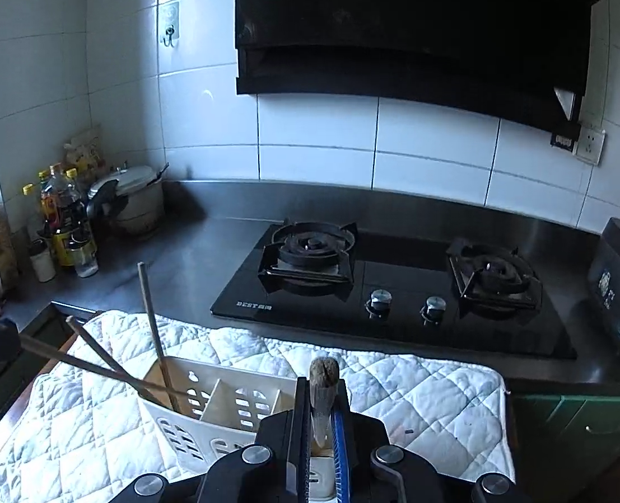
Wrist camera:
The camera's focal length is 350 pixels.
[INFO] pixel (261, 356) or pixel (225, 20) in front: pixel (261, 356)
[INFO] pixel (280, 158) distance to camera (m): 0.974
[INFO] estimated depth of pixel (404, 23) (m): 0.652
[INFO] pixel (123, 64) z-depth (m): 0.902
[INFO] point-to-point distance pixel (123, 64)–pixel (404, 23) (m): 0.861
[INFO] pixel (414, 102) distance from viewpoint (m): 0.818
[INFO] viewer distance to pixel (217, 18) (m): 0.797
